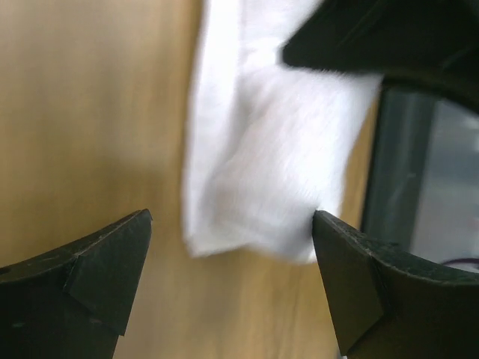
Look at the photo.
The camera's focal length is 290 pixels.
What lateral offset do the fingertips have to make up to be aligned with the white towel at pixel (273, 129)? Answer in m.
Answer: Best guess: 0.024 metres to the right.
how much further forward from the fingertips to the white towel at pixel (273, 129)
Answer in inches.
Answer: Estimated 2.0 inches.
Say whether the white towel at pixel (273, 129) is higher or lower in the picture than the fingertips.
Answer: The white towel at pixel (273, 129) is higher in the picture.
